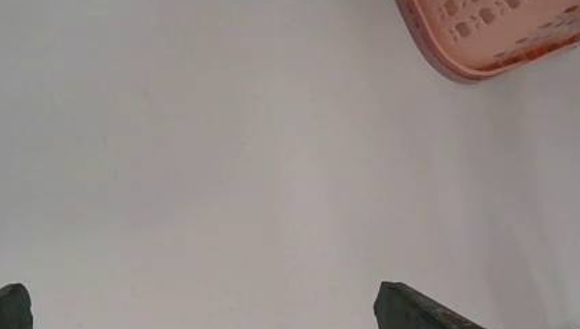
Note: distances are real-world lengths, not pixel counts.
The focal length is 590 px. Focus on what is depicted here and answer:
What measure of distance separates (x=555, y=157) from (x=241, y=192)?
0.39m

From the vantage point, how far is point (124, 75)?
1.246ft

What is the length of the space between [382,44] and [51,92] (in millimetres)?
302

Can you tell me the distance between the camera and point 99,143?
0.35 meters

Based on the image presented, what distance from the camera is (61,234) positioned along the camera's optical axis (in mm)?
322

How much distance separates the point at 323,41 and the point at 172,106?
0.16 metres

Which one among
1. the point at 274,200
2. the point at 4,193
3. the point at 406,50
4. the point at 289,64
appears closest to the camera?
the point at 4,193

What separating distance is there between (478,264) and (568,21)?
0.21 meters

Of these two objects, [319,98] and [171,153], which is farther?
[319,98]

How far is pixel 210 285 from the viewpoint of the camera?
1.210ft

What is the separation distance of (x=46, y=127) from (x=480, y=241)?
0.38 metres

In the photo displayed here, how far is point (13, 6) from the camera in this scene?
1.143 ft

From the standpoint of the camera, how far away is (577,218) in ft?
2.11

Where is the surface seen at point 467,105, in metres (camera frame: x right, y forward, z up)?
(0.163, 0.588, 0.053)

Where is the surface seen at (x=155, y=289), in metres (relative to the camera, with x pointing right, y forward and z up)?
(-0.081, 0.346, -0.076)

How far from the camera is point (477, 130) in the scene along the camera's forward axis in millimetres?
586

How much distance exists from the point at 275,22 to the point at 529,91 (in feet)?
1.05

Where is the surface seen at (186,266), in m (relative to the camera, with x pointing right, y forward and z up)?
(-0.066, 0.362, -0.064)

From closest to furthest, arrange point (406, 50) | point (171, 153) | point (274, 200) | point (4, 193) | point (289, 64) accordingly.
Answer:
point (4, 193) < point (171, 153) < point (274, 200) < point (289, 64) < point (406, 50)

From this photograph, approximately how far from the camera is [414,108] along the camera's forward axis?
541 millimetres

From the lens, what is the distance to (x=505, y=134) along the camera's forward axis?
0.61 m

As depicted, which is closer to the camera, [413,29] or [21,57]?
[21,57]

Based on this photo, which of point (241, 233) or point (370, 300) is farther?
point (370, 300)
